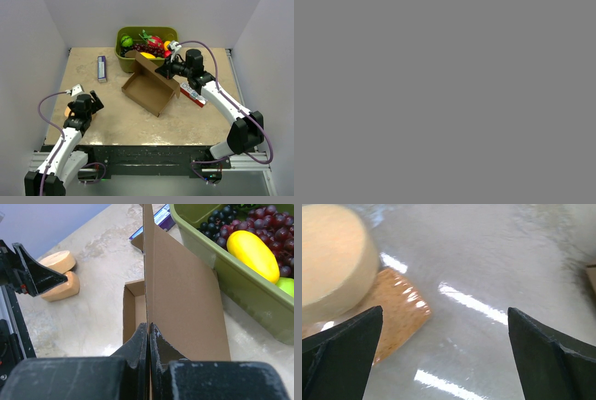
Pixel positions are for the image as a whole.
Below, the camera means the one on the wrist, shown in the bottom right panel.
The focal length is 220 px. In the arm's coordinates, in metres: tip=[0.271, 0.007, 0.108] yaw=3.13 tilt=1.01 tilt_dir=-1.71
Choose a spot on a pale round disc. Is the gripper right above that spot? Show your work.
Pale round disc: at (318, 253)
Spot straight below the gripper: (430, 312)
Error right in the image ≈ -0.096 m
Error up in the image ≈ 0.046 m
Image right, in the arm's axes = (cos(yaw), sin(yaw)) = (cos(3.13), sin(3.13)) = (-1.000, 0.012)
Image up, in the arm's axes = (-sin(yaw), cos(yaw)) = (-0.012, -1.000)
Move = error right * image right + error up * image up = -0.096 * (-1.000, 0.012) + 0.046 * (-0.012, -1.000) = (0.095, -0.047) m
New position = tip + move = (0.271, 0.007) + (0.095, -0.047) = (0.366, -0.040) m
Length of the move = sqrt(0.095^2 + (-0.047)^2) = 0.106 m
Lined up (within 0.02 m)? 0.106 >= 0.02, so no
